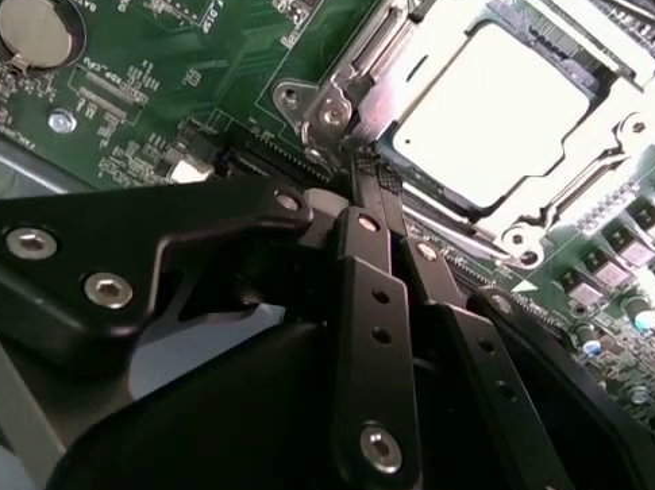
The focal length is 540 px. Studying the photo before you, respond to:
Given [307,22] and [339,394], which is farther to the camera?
[307,22]

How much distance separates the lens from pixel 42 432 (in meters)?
0.064

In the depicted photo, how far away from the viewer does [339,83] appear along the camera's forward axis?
0.142 metres

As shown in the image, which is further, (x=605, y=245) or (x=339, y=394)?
(x=605, y=245)

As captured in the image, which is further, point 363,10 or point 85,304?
point 363,10

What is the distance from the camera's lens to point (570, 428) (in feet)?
0.314

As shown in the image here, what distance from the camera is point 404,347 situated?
84 millimetres

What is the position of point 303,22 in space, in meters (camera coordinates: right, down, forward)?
(-0.006, -0.059, 0.139)

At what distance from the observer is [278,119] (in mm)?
155

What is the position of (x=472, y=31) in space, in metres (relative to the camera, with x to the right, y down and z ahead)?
(0.037, -0.054, 0.132)

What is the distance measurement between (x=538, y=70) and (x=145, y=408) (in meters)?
0.122

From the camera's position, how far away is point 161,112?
0.510ft

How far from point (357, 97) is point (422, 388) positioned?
0.084 metres

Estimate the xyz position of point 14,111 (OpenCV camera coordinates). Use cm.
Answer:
(-9.5, -4.1, 15.8)

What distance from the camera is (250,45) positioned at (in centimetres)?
14.3

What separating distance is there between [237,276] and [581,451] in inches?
2.72

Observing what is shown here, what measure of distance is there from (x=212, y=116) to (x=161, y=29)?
0.028m

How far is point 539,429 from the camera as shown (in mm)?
80

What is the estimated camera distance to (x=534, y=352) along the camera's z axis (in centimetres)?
10.6

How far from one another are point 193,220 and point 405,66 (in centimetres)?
7.6

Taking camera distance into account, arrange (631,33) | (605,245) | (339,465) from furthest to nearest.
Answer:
1. (605,245)
2. (631,33)
3. (339,465)

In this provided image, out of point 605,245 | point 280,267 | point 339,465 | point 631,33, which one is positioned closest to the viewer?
point 339,465

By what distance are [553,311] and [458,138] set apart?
3.21 inches
